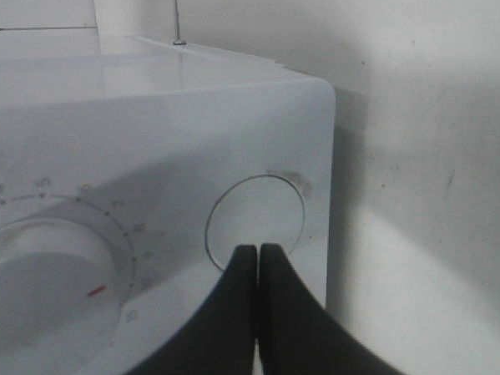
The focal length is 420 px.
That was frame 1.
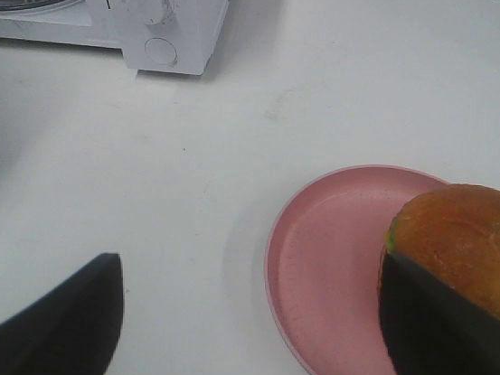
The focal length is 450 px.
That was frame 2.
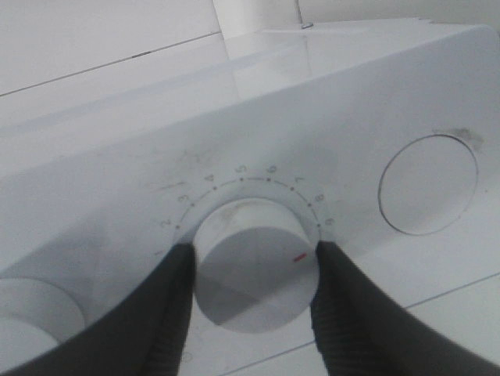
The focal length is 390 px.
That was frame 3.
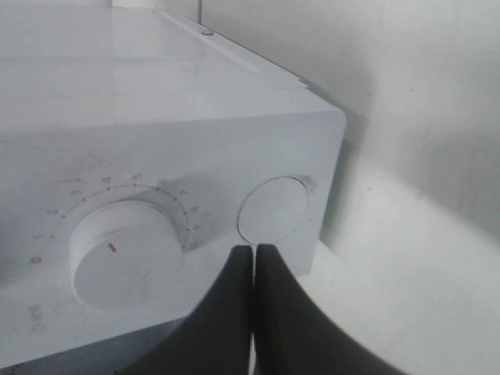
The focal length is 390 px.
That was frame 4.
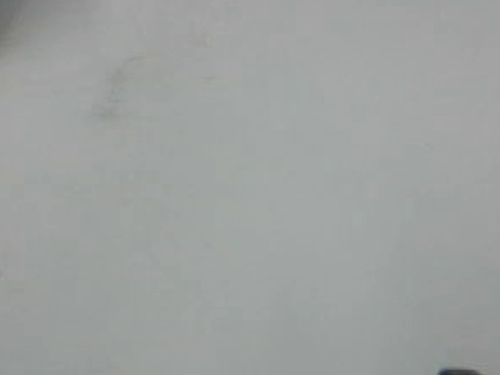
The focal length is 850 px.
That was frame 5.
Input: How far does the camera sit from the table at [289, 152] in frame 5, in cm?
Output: roughly 47.9 centimetres
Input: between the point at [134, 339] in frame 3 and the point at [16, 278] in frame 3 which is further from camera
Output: the point at [16, 278] in frame 3
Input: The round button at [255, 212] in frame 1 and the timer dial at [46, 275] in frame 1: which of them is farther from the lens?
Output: the round button
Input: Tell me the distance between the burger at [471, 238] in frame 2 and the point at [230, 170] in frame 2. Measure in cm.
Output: roughly 24.3 centimetres
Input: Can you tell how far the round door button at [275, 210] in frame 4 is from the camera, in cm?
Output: roughly 18.3 centimetres
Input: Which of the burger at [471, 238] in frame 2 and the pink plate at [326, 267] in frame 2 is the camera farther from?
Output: the pink plate
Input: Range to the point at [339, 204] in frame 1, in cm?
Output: roughly 17.4 centimetres
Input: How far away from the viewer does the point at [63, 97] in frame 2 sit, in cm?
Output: roughly 52.4 centimetres
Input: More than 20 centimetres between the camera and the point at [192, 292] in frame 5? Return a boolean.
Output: true
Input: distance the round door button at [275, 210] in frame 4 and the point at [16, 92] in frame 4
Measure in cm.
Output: roughly 11.6 centimetres
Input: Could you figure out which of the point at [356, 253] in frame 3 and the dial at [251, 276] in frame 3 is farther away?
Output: the point at [356, 253] in frame 3
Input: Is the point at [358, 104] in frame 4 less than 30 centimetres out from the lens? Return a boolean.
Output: true
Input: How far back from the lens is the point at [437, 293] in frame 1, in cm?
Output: roughly 13.2 centimetres
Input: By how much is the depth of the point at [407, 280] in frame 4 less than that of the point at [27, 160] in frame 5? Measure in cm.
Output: 30.9 centimetres
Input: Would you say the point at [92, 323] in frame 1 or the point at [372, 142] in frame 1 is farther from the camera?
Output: the point at [372, 142] in frame 1
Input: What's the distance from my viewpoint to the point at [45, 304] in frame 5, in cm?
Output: roughly 41.0 centimetres
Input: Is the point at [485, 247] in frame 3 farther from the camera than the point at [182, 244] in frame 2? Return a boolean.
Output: false
